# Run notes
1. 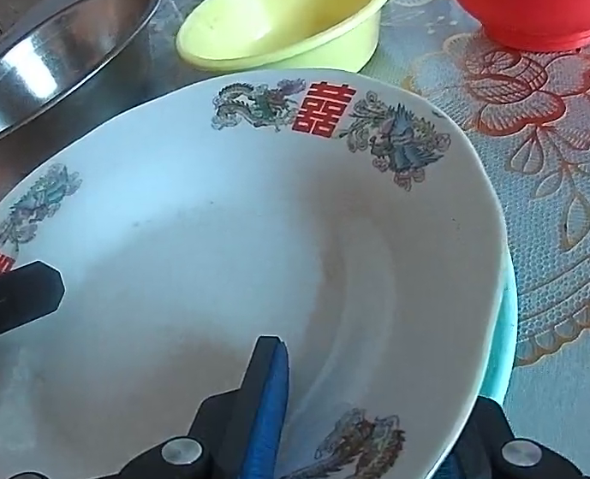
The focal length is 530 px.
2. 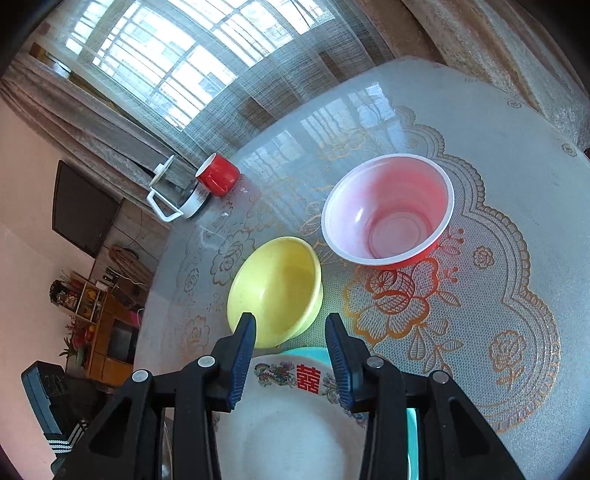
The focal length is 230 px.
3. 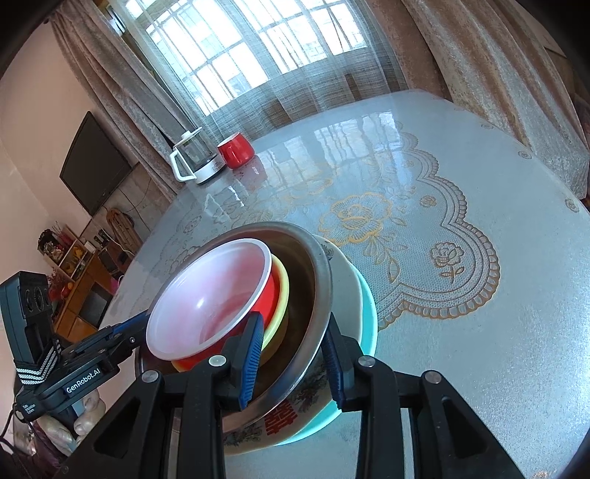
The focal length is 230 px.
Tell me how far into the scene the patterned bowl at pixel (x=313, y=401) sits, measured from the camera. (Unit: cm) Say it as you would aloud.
ten centimetres
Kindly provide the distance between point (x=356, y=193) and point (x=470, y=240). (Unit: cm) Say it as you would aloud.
sixteen centimetres
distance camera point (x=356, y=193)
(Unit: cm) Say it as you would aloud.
twenty-nine centimetres
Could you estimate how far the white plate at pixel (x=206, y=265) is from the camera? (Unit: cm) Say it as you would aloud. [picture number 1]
eighteen centimetres
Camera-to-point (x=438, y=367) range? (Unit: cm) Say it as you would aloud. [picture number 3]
twelve centimetres
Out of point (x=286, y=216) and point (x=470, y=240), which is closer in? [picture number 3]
point (x=470, y=240)
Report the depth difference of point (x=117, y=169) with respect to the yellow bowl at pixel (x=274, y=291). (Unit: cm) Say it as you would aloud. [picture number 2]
fifty-four centimetres
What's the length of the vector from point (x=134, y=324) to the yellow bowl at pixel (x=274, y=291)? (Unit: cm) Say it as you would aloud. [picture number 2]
two hundred eighty-five centimetres
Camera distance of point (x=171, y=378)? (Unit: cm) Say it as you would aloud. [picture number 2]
seven centimetres
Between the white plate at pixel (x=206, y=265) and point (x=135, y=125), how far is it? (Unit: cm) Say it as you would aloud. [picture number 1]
seven centimetres
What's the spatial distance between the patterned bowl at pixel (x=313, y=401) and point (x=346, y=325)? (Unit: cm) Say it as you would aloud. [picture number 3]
five centimetres
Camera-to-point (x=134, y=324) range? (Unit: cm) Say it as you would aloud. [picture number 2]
two hundred twenty-three centimetres
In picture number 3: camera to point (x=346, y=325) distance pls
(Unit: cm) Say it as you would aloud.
thirteen centimetres
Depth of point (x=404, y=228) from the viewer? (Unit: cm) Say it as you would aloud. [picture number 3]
twenty-one centimetres
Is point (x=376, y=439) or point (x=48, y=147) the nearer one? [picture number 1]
point (x=376, y=439)
